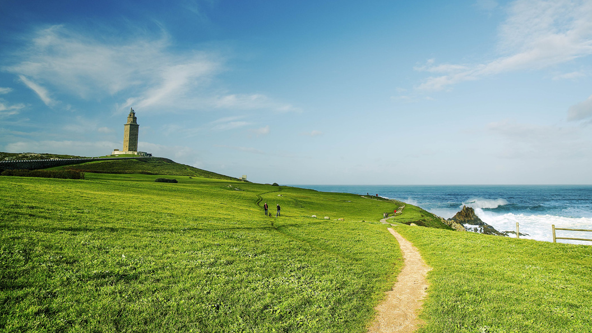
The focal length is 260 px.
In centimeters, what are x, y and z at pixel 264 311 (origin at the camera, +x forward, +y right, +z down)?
(1073, -124, 586)

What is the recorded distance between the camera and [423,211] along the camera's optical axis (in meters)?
68.7

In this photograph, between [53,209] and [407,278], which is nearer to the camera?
[407,278]

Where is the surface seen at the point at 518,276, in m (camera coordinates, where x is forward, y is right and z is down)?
(14.53, 12.71, 6.30)

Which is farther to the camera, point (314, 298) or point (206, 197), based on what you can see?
point (206, 197)

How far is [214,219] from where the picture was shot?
2903cm

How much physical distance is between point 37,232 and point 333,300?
666 inches

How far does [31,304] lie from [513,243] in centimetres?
3089

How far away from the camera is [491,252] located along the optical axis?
20167 millimetres

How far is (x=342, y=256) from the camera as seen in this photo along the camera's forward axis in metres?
20.0

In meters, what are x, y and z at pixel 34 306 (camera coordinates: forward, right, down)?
(9.04, -8.49, 4.59)

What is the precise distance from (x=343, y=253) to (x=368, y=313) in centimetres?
976

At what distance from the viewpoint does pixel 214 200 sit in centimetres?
4846

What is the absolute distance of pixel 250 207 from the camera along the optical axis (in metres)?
48.2

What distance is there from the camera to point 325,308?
1129cm

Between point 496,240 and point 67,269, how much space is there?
31.6 m

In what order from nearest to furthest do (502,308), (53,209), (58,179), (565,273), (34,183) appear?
1. (502,308)
2. (565,273)
3. (53,209)
4. (34,183)
5. (58,179)

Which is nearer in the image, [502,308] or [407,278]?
[502,308]

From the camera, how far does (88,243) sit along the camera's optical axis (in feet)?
50.9

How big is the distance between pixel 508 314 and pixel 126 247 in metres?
19.3

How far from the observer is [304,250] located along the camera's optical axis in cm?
2028

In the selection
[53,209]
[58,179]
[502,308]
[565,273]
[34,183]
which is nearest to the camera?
[502,308]

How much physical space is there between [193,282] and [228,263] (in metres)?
3.27
